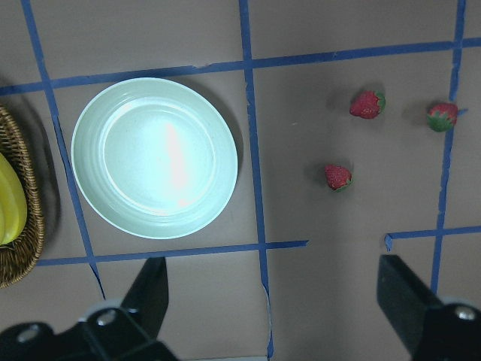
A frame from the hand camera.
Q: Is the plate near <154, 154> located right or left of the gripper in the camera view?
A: Left.
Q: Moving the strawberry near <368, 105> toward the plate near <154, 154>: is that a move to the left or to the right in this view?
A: Left.
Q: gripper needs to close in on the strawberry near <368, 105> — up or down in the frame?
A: Up.
